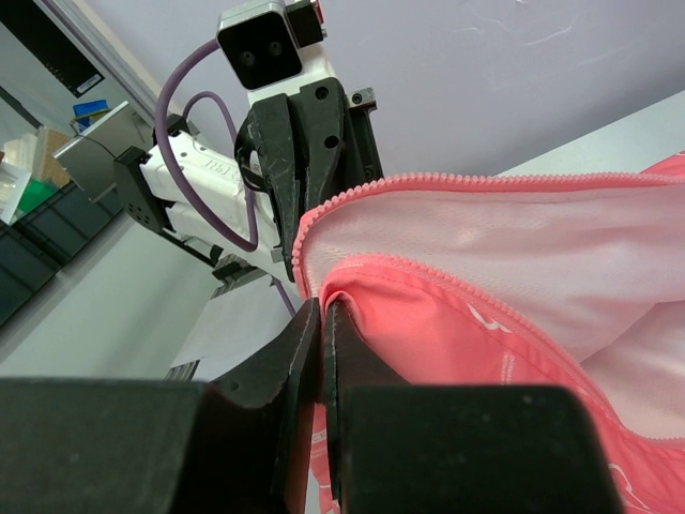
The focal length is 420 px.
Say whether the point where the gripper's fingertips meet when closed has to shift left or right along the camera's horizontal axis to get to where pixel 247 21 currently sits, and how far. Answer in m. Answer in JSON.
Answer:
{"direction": "left", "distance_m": 0.046}

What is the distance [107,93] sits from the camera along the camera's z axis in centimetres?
251.1

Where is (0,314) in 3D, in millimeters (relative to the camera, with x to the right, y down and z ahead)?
(-1548, 231, 1874)

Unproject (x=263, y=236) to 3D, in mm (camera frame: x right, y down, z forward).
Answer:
(-80, -27, 424)

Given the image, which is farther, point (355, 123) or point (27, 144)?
point (27, 144)

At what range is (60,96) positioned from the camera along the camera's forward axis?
2554 mm

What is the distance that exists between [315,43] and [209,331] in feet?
2.526

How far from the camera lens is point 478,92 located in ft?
2.063

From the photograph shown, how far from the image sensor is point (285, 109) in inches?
9.26

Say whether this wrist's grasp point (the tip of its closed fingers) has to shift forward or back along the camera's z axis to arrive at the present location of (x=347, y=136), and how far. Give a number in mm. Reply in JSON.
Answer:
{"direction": "forward", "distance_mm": 83}

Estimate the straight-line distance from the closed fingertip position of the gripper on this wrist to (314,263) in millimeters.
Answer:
30

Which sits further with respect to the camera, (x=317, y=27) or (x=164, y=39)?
(x=164, y=39)

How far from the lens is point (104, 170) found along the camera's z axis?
0.886 m

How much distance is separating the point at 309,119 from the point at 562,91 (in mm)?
533

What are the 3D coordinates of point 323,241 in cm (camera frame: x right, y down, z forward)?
(-0.8, -0.9, 17.5)

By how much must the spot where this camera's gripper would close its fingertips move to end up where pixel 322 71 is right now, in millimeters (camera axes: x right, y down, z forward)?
(-6, -135, 107)

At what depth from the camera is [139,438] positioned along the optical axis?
0.031 metres

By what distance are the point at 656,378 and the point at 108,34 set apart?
31.72 inches

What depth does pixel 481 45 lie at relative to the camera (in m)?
0.586

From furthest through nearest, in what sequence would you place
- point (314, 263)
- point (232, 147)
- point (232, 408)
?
point (232, 147), point (314, 263), point (232, 408)

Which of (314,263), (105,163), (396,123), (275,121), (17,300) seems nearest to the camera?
(314,263)

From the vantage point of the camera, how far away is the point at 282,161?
22.6 cm

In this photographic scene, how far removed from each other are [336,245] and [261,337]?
61.4 cm

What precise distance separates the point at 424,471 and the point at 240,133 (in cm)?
32.3

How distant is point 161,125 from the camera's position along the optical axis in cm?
27.6
